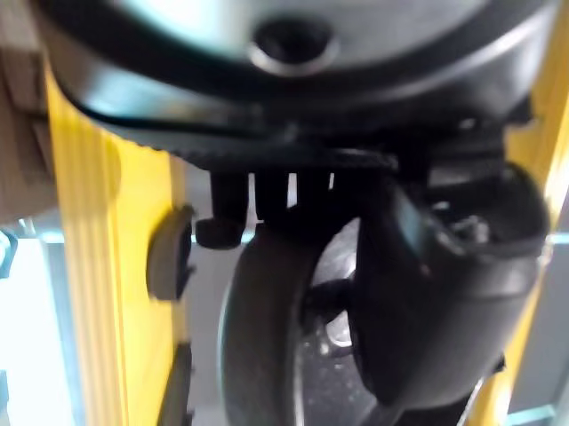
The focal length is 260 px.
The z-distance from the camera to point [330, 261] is 8.7 centimeters.
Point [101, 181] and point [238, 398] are 28.2 centimeters apart.
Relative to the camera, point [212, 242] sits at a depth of 12.6 centimeters.
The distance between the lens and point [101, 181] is 27.1 centimeters.
